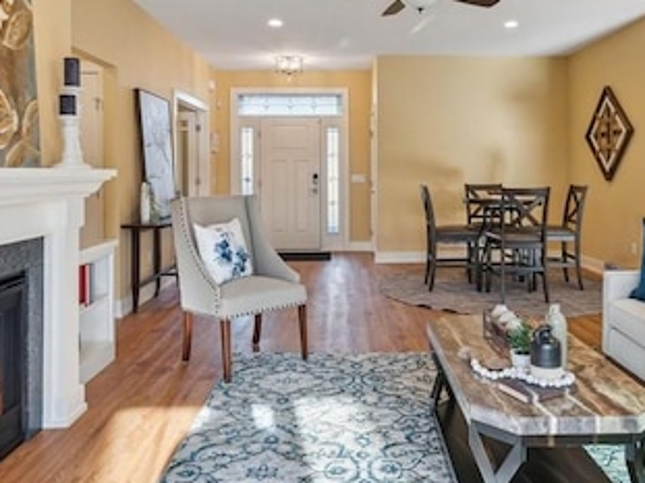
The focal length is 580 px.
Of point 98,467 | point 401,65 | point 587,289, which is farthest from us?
point 401,65

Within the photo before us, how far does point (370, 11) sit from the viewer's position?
5.05 metres

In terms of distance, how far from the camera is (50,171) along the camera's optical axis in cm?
252

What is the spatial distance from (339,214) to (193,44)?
3182 mm

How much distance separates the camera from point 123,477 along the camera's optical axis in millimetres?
2450

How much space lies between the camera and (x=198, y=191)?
24.3 feet

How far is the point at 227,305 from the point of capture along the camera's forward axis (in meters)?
3.37

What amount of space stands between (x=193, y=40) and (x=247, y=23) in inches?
40.2

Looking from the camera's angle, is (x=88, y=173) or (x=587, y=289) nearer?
(x=88, y=173)

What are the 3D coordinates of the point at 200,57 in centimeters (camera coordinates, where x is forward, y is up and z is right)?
(719, 234, -152)

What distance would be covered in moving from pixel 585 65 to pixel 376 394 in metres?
5.33

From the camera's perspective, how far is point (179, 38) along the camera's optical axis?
621 cm

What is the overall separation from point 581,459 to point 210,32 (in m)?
5.21

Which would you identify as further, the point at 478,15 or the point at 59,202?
the point at 478,15

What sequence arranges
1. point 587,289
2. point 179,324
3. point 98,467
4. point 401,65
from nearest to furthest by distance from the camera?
point 98,467 < point 179,324 < point 587,289 < point 401,65

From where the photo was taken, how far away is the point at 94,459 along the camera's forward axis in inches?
103

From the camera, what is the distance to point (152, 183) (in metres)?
5.37

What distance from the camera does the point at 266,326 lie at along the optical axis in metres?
4.58

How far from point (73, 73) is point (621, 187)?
5.37 m

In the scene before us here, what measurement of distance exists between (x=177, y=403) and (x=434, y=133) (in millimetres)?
5096

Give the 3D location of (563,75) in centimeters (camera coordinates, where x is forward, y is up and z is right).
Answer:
(709, 216, 312)

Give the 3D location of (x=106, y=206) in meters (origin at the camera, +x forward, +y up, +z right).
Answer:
(4.74, 0.31, -1.69)

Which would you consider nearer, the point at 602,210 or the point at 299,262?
the point at 602,210
